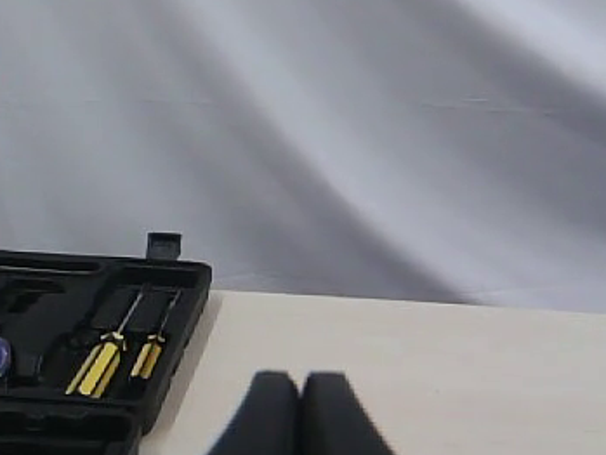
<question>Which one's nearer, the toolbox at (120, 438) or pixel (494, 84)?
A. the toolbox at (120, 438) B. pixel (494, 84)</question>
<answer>A</answer>
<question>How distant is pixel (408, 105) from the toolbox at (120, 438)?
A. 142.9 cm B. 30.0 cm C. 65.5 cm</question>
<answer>C</answer>
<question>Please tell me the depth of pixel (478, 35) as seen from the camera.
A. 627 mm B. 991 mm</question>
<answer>B</answer>
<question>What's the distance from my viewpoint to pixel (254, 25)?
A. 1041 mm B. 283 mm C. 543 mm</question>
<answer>A</answer>
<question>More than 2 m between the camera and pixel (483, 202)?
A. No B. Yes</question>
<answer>A</answer>
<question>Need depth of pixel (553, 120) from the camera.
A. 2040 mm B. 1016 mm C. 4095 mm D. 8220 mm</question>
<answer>B</answer>
